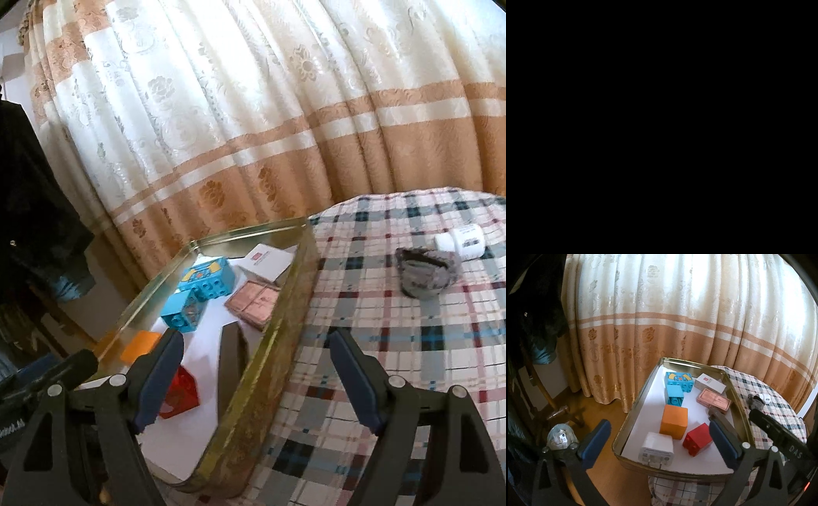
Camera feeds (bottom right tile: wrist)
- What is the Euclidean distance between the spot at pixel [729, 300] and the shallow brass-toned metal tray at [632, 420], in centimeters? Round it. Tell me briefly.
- The distance is about 57 cm.
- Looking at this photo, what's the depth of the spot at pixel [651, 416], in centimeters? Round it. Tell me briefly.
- About 21 cm.
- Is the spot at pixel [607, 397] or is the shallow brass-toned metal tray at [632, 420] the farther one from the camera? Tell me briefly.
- The spot at pixel [607, 397] is more distant.
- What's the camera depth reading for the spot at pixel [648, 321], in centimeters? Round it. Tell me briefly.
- The spot at pixel [648, 321] sits about 51 cm away.
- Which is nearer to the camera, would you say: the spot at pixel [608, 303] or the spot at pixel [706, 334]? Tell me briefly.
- I'd say the spot at pixel [706, 334].
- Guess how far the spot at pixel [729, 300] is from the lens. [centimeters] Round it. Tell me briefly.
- Approximately 34 cm.
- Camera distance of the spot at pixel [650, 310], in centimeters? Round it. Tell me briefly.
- Maybe 48 cm.
